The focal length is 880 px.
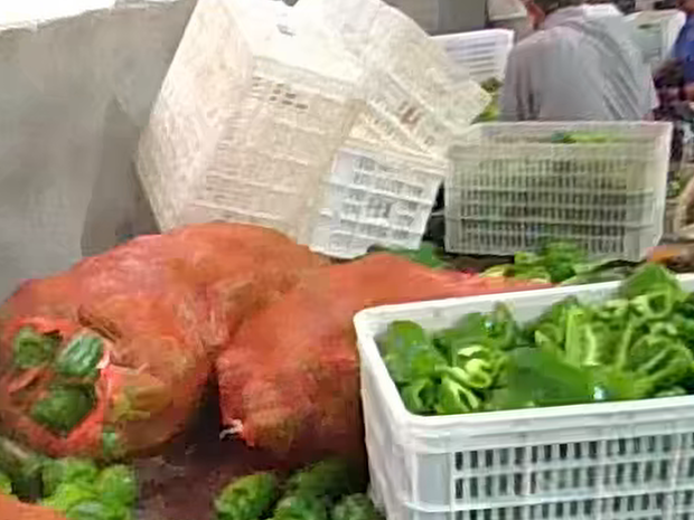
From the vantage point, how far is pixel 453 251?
81.66 inches

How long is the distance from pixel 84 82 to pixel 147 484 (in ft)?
3.081

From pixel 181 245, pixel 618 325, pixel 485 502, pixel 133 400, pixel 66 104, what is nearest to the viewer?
pixel 485 502

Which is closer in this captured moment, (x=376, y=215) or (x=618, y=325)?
(x=618, y=325)

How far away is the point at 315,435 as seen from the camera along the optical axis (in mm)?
1199

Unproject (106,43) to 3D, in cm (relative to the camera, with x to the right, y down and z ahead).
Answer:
(-53.2, -47.7, 196.0)

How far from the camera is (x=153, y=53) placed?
2185 millimetres

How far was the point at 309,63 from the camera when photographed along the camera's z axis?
1.735 metres

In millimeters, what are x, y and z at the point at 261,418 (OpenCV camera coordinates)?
(-120, 223, 1212)

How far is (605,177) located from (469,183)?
29.4 cm

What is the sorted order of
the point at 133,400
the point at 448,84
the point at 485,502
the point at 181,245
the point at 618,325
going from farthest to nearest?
the point at 448,84 → the point at 181,245 → the point at 133,400 → the point at 618,325 → the point at 485,502

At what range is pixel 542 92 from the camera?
2.346 m

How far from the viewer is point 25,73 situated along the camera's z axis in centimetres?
160.4

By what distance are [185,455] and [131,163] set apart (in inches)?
35.51

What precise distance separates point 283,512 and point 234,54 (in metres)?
0.916

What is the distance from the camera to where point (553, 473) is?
940 mm

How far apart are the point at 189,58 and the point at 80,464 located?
91.4 centimetres

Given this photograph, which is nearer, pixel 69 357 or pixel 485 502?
pixel 485 502

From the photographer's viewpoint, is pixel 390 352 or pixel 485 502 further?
pixel 390 352

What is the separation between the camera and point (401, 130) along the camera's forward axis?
1.931 metres

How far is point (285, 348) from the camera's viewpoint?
1330mm

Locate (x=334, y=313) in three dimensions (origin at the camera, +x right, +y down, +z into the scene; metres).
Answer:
(-0.021, 0.084, 1.362)

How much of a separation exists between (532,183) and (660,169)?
272mm
